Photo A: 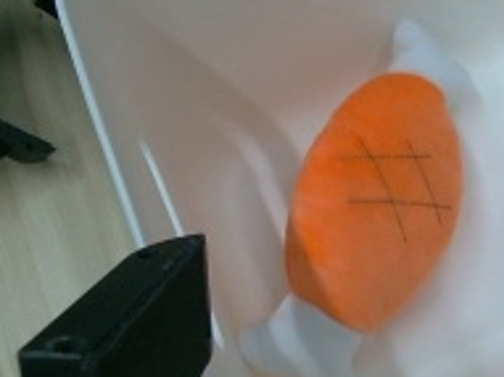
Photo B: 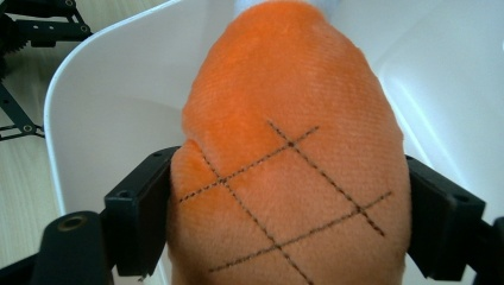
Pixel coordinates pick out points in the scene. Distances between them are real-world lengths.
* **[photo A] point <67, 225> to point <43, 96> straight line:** 3.3 inches
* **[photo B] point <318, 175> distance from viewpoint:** 2.6 inches
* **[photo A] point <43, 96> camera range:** 14.0 inches
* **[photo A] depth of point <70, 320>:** 2.9 inches
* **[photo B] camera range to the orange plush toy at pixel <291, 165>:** 2.6 inches
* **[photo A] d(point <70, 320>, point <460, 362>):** 8.9 inches
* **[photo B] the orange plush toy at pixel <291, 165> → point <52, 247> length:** 2.2 inches
